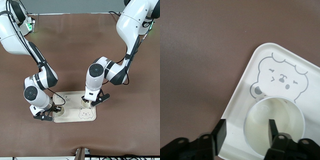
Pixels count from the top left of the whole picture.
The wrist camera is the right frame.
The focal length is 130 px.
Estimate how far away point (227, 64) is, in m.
0.231
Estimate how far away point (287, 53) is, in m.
0.232
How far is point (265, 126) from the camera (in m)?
0.230
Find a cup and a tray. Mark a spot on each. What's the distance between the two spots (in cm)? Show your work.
Cup: pixel (284, 115), depth ≈ 22.8 cm
Tray: pixel (242, 95), depth ≈ 22.9 cm
Difference across the image ≈ 8.2 cm
Depth difference = 22.9 − 22.8 = 0.1 cm
Straight-line distance = √(difference across the image² + depth difference²) = √(8.2² + 0.1²) = 8.2 cm
